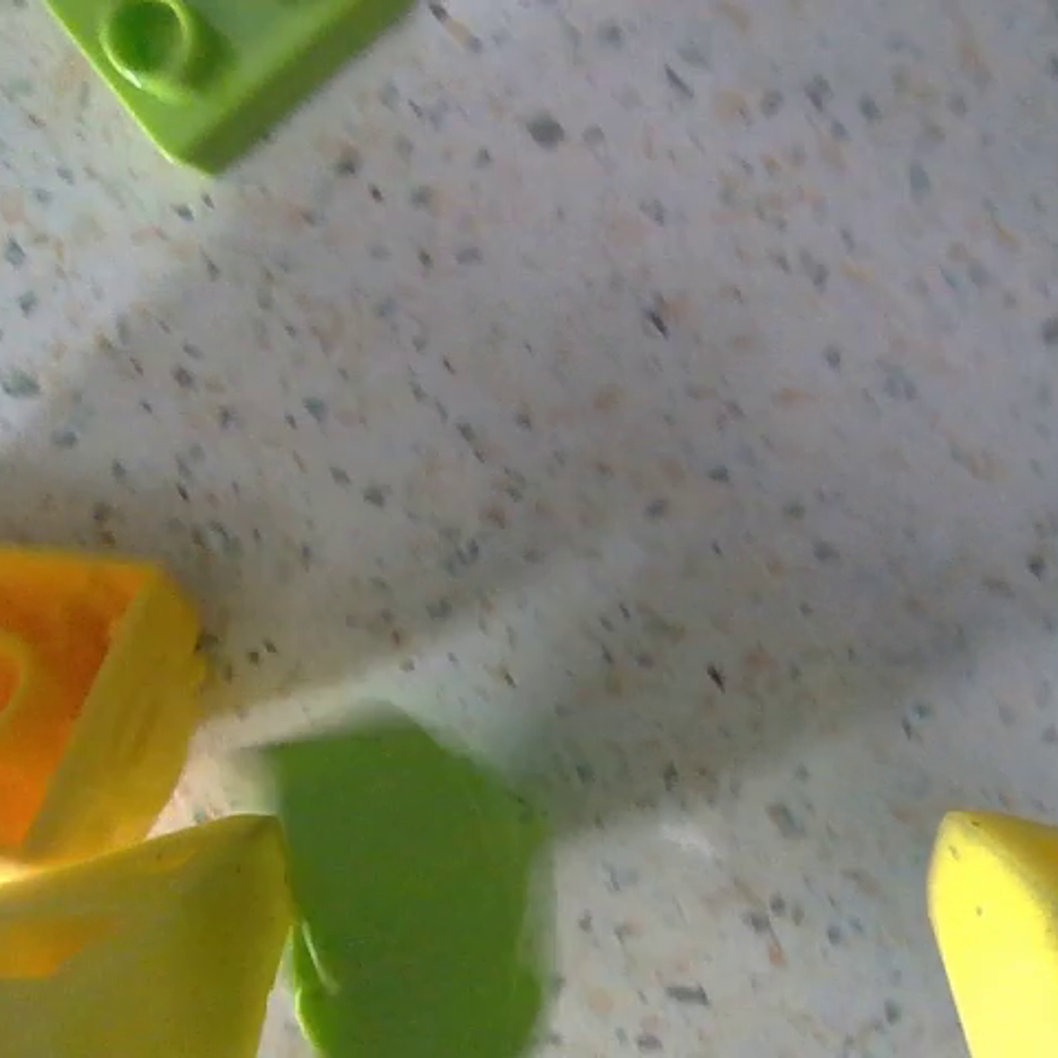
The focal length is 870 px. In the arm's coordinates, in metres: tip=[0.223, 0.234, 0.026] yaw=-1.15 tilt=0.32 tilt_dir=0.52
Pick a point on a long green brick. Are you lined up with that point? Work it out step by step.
Long green brick: at (221, 54)
Spot straight below the gripper: (613, 787)
Gap right in the image ≈ -0.038 m
Gap up in the image ≈ 0.085 m
Image right, in the arm's axes = (cos(yaw), sin(yaw)) = (cos(-1.15), sin(-1.15)) = (0.408, -0.913)
Image up, in the arm's axes = (-sin(yaw), cos(yaw)) = (0.913, 0.408)
Move = gap right × image right + gap up × image up = -0.038 × (0.408, -0.913) + 0.085 × (0.913, 0.408) = (0.062, 0.069) m
Target = tip + move = (0.223, 0.234) + (0.062, 0.069) = (0.285, 0.303) m
Distance to move = √(0.062² + 0.069²) = 0.093 m
Lined up (within 0.02 m)? 0.093 ≥ 0.02, so no
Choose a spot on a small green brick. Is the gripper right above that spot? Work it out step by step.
Small green brick: at (406, 893)
Spot straight below the gripper: (613, 787)
Gap right in the image ≈ -0.022 m
Gap up in the image ≈ -0.002 m
Image right, in the arm's axes = (cos(yaw), sin(yaw)) = (cos(-1.15), sin(-1.15)) = (0.408, -0.913)
Image up, in the arm's axes = (-sin(yaw), cos(yaw)) = (0.913, 0.408)
Move = gap right × image right + gap up × image up = -0.022 × (0.408, -0.913) + (-0.002) × (0.913, 0.408) = (-0.011, 0.019) m
Target = tip + move = (0.223, 0.234) + (-0.011, 0.019) = (0.212, 0.253) m
Distance to move = √((-0.011)² + 0.019²) = 0.022 m
Lined up (within 0.02 m)? 0.022 ≥ 0.02, so no
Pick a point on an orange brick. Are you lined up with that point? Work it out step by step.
Orange brick: at (20, 706)
Spot straight below the gripper: (613, 787)
Gap right in the image ≈ -0.056 m
Gap up in the image ≈ 0.021 m
Image right, in the arm's axes = (cos(yaw), sin(yaw)) = (cos(-1.15), sin(-1.15)) = (0.408, -0.913)
Image up, in the arm's axes = (-sin(yaw), cos(yaw)) = (0.913, 0.408)
Move = gap right × image right + gap up × image up = -0.056 × (0.408, -0.913) + 0.021 × (0.913, 0.408) = (-0.004, 0.060) m
Target = tip + move = (0.223, 0.234) + (-0.004, 0.060) = (0.219, 0.294) m
Distance to move = √((-0.004)² + 0.060²) = 0.060 m
Lined up (within 0.02 m)? 0.060 ≥ 0.02, so no
